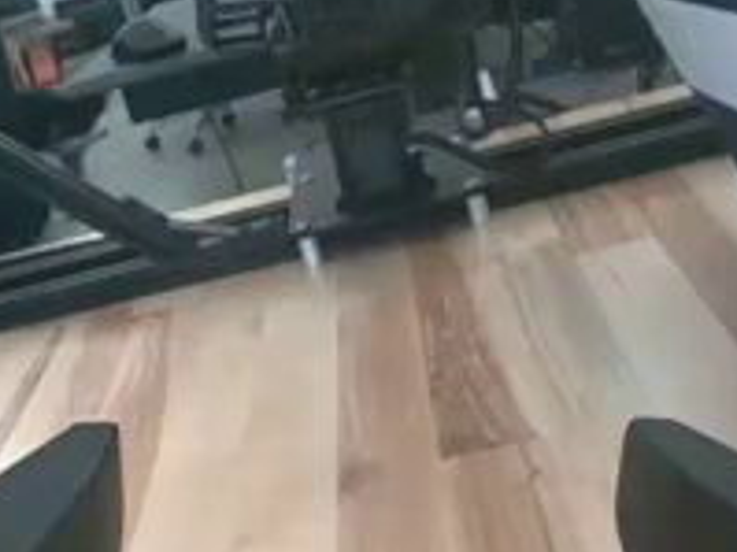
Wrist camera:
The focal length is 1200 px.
Of the point at x=620, y=112 and the point at x=68, y=539, the more distant from the viewpoint is the point at x=620, y=112.
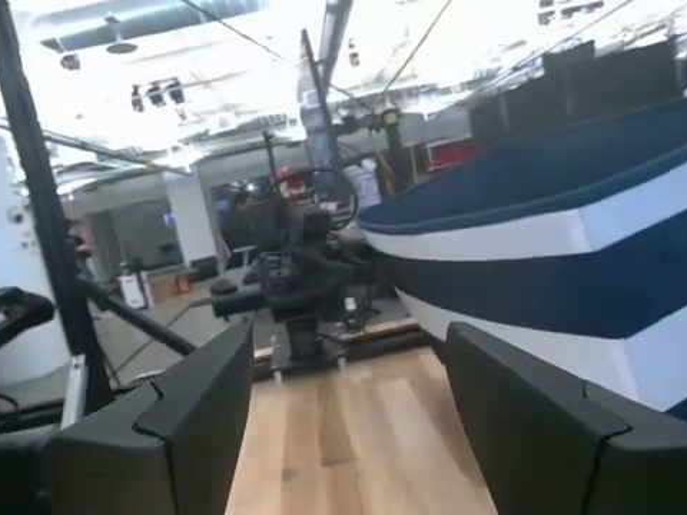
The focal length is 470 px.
Of the point at x=179, y=95 and the point at x=677, y=332, the more distant from the viewpoint is the point at x=179, y=95.
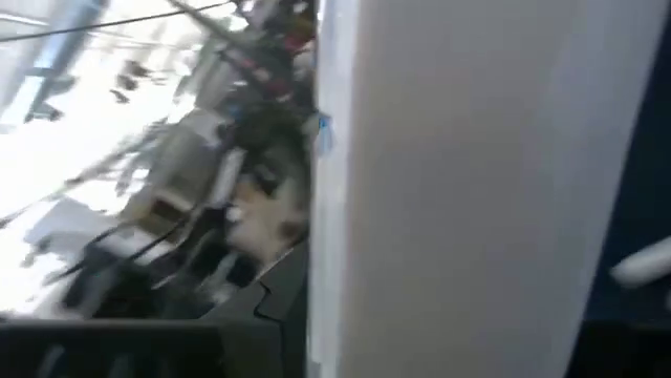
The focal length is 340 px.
Of the point at x=191, y=288 and the point at x=84, y=203, the more distant from the viewpoint is the point at x=84, y=203.
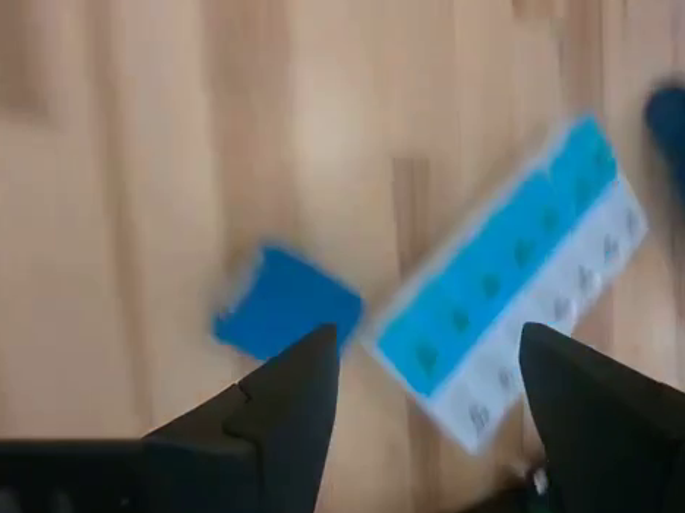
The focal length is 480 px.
Of the point at x=559, y=154 and the point at x=126, y=369, the more distant from the viewpoint is the point at x=559, y=154.
